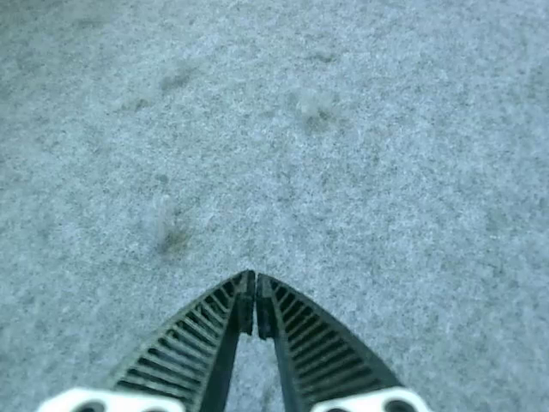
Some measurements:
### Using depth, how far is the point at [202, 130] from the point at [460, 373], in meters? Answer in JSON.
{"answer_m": 0.162}

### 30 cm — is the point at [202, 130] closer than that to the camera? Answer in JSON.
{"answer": true}

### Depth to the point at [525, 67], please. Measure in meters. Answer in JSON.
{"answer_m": 0.207}

